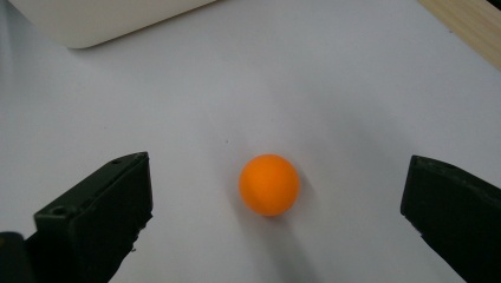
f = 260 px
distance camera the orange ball about 15.3 cm
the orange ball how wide about 3.8 cm
